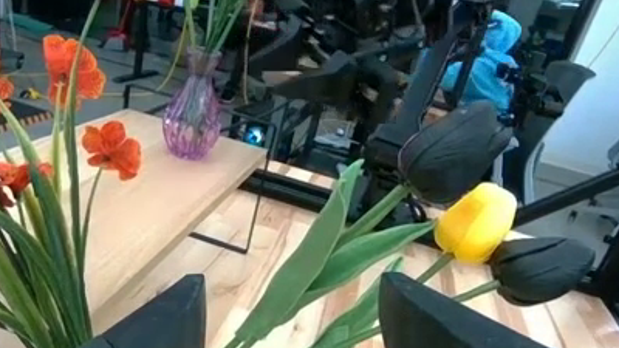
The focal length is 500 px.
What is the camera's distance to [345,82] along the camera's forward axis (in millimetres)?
515

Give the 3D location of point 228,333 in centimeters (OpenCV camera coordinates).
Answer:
(-8.5, 16.6, 50.7)

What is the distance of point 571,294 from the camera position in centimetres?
80.9

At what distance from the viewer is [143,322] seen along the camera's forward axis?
76mm

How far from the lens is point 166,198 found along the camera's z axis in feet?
1.418

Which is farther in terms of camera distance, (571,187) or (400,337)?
(571,187)

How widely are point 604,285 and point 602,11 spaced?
14.177ft

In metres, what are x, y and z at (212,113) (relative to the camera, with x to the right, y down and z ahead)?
(-0.102, -0.063, 0.522)

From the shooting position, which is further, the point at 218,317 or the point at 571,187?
the point at 571,187

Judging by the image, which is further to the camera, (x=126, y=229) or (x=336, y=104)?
(x=336, y=104)

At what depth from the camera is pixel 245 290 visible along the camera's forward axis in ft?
1.932

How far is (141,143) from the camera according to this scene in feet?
1.777

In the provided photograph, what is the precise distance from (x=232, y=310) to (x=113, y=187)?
0.205m

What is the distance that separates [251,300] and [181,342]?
510mm

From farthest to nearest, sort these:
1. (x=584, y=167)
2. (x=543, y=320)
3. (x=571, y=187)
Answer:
1. (x=584, y=167)
2. (x=571, y=187)
3. (x=543, y=320)

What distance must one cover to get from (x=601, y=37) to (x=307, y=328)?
4.724 metres

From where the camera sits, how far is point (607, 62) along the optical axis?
4456 millimetres

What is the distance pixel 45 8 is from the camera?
15.976 feet

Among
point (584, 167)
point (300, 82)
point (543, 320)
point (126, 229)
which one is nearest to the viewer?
point (126, 229)

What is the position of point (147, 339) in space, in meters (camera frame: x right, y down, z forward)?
(-0.024, 0.024, 0.070)

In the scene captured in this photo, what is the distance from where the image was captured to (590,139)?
4638mm

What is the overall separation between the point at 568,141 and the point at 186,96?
483.2cm

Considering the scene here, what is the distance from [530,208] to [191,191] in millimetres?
573
